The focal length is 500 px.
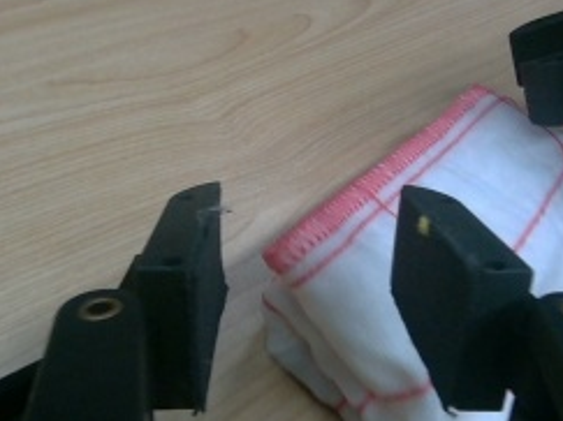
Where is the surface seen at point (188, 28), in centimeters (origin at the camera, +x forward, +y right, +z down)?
(23.9, -4.5, -8.8)

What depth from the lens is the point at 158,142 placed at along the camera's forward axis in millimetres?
192

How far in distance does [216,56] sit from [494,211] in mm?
140

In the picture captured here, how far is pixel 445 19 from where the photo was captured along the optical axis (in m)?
0.30

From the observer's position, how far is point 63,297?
14.7cm

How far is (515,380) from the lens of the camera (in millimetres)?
75

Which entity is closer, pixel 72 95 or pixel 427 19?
pixel 72 95

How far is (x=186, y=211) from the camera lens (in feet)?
0.31

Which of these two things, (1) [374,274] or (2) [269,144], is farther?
(2) [269,144]

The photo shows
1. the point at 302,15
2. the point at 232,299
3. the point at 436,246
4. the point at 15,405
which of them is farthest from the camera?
the point at 302,15

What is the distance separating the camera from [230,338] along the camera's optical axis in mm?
152

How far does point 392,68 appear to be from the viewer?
258mm

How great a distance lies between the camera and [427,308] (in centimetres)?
8.8

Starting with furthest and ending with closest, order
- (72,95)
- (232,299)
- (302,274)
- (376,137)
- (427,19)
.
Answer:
(427,19) > (376,137) > (72,95) > (232,299) > (302,274)

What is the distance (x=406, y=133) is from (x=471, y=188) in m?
0.07

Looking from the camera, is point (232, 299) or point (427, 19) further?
point (427, 19)

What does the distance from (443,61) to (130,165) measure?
0.592 feet

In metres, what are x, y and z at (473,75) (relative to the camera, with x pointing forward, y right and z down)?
(0.271, 0.102, -0.072)

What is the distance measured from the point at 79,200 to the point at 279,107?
9.4cm

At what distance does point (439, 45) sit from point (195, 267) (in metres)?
0.25

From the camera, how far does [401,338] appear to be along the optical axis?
0.425 feet

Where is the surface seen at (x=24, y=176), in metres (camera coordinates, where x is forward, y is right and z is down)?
(0.169, -0.089, -0.012)

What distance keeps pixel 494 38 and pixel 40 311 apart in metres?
0.28
